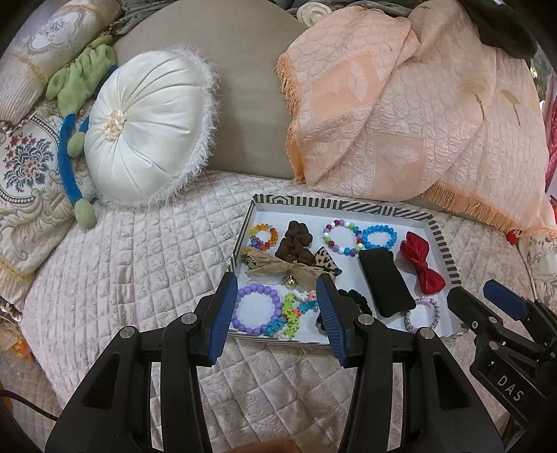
Q: Where along the depth axis is the spot at pixel (391, 270), counting from the camera?
Options: 0.526m | 1.094m | 0.253m
A: 0.253m
Q: I need to know which is nearer the camera, the spot at pixel (292, 131) or the spot at pixel (102, 305).
Options: the spot at pixel (292, 131) | the spot at pixel (102, 305)
A: the spot at pixel (102, 305)
Q: Is the spot at pixel (314, 284) in front of the spot at pixel (293, 376), as seen from the camera?
Options: No | Yes
A: No
Q: I want to know how far the spot at pixel (378, 261) is from the camera.
Options: 0.269m | 0.718m | 0.439m
A: 0.269m
Q: What's the camera depth reading for the spot at pixel (430, 299)?
Options: 0.232m | 0.109m
A: 0.232m
Q: Distance, the spot at pixel (391, 270) to the spot at pixel (293, 376)?
Options: 0.125m | 0.181m
A: 0.181m
Q: I'd like to know the distance between the spot at pixel (430, 299) and the spot at pixel (292, 131).
Options: 0.181m | 0.346m
A: 0.346m
